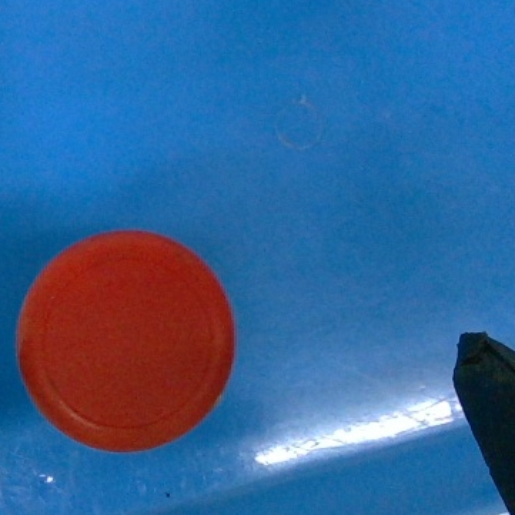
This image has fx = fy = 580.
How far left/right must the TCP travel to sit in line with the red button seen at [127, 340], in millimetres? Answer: left 17 millimetres
